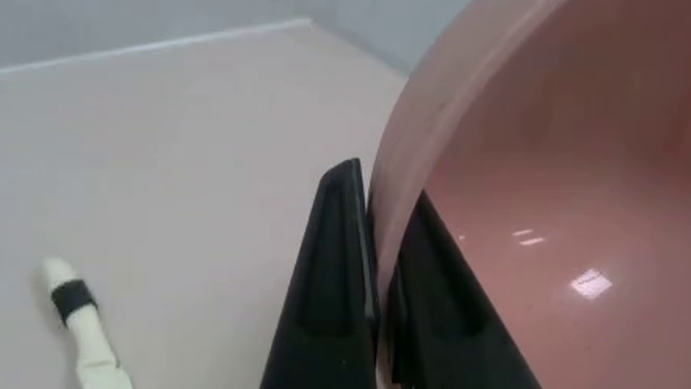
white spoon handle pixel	(101, 366)
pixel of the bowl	(616, 232)
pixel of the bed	Can't see any bed
